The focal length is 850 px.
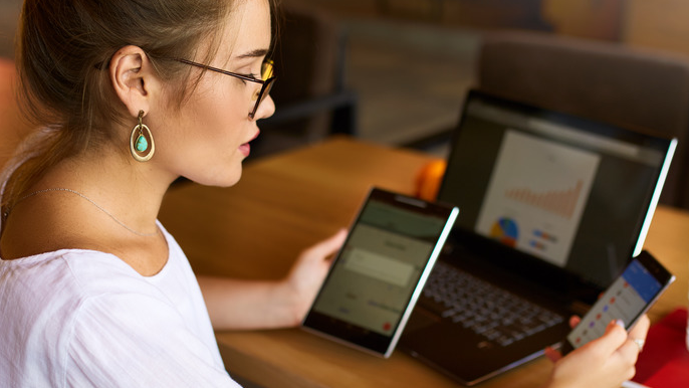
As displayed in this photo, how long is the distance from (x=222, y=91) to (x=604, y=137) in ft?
1.93

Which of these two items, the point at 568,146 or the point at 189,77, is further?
the point at 568,146

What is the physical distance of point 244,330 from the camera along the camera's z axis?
4.07 feet

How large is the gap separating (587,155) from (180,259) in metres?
0.61

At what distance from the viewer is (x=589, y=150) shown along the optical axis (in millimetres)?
1251

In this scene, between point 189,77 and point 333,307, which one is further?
point 333,307

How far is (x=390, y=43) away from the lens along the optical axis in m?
7.05

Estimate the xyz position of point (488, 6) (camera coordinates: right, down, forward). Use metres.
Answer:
(1.18, -1.54, 6.97)

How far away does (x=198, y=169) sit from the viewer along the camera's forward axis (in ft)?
3.20

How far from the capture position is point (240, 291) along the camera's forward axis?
1240 mm

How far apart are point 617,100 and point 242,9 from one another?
1589 mm

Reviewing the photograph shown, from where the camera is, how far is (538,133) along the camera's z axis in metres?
1.32

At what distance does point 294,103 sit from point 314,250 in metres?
1.45

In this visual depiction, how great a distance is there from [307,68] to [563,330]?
1.85 m

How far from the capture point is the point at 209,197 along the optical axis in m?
1.73

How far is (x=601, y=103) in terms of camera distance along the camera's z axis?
2.32m

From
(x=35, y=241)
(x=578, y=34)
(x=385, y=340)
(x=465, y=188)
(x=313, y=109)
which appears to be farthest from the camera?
(x=578, y=34)

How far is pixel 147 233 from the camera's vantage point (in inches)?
40.8

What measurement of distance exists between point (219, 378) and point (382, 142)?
3.75 metres

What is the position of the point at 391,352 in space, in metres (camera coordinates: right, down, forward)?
(0.06, 0.21, 1.14)

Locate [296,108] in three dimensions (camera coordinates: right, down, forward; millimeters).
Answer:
(-146, -263, 2610)

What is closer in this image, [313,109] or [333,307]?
[333,307]

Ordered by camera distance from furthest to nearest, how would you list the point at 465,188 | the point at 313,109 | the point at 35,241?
the point at 313,109
the point at 465,188
the point at 35,241
